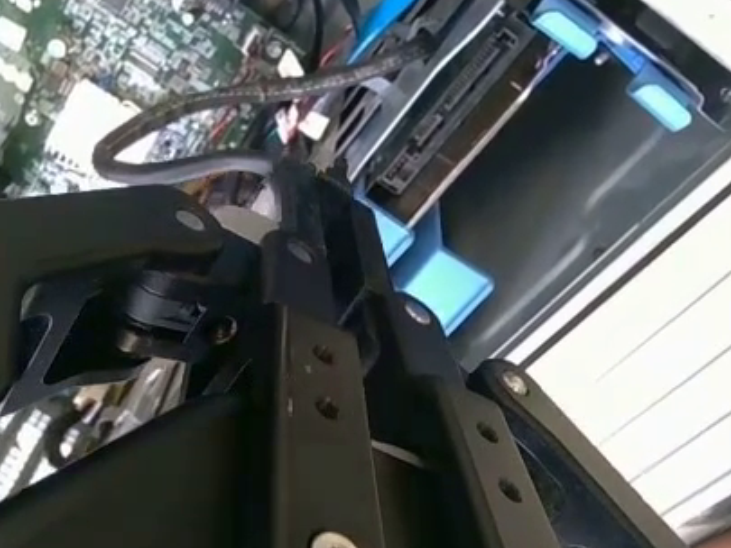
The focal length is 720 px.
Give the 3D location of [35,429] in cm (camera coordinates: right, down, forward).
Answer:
(-20.3, 9.6, 42.6)

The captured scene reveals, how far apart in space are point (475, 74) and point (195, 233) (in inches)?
4.41

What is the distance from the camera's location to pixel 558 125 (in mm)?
273

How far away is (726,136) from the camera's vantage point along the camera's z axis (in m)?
0.190

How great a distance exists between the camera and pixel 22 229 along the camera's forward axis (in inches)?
3.37

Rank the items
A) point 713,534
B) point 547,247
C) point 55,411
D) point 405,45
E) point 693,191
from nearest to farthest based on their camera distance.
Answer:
point 693,191 < point 405,45 < point 547,247 < point 55,411 < point 713,534

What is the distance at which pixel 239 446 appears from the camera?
0.082 meters

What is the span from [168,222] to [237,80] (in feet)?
0.789

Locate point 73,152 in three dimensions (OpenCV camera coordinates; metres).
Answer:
(-0.148, -0.061, 0.345)

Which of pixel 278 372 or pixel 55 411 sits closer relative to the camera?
pixel 278 372

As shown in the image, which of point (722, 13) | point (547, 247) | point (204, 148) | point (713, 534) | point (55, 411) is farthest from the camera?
point (713, 534)

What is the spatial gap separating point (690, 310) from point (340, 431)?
367 mm

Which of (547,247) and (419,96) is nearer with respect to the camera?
(419,96)

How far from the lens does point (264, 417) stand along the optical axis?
0.080 metres

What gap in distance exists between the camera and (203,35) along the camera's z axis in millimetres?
316

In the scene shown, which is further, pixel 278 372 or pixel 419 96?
pixel 419 96

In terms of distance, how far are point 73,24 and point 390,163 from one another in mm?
198

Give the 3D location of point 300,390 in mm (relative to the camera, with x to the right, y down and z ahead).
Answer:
(-8, 14, 84)

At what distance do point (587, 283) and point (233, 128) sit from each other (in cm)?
18.0

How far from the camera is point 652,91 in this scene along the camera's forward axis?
0.180 m

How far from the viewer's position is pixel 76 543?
6.2cm

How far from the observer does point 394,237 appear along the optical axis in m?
0.212

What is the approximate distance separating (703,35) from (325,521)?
0.146 metres
